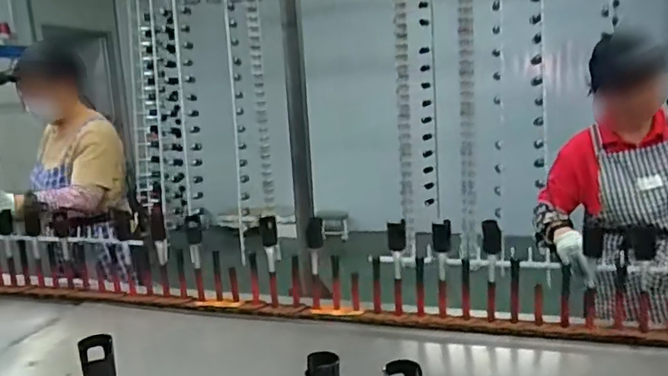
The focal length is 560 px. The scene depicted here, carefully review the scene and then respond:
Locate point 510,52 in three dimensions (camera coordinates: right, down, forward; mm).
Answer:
(808, -620, 2562)

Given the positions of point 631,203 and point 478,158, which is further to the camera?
point 478,158

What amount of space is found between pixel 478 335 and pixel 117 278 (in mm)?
981

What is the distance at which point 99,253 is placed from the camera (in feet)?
5.204

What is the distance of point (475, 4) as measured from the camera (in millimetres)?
2580

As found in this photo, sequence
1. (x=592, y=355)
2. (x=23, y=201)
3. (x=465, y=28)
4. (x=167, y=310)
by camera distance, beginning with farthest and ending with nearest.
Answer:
(x=465, y=28), (x=23, y=201), (x=167, y=310), (x=592, y=355)

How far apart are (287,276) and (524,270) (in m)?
0.562

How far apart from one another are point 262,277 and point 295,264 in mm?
103

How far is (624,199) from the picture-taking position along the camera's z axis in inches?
64.08

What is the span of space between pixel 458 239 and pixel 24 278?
6.358 feet

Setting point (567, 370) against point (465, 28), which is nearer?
point (567, 370)

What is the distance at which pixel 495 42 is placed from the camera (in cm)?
259.2

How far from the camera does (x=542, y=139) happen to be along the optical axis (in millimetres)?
2532

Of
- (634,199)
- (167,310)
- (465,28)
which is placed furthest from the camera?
(465,28)

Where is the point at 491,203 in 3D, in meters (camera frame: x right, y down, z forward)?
(0.766, 0.076, 2.723)

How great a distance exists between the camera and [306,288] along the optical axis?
1.387m

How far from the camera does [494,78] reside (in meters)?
2.608

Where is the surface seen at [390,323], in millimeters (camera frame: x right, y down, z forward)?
(135, 322, 1336)

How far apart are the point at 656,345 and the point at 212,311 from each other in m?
1.027

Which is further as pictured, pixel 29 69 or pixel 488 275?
pixel 29 69

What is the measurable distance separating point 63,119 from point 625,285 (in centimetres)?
196.9

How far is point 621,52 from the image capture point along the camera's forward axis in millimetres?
1622

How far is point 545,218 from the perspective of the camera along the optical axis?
5.665 ft
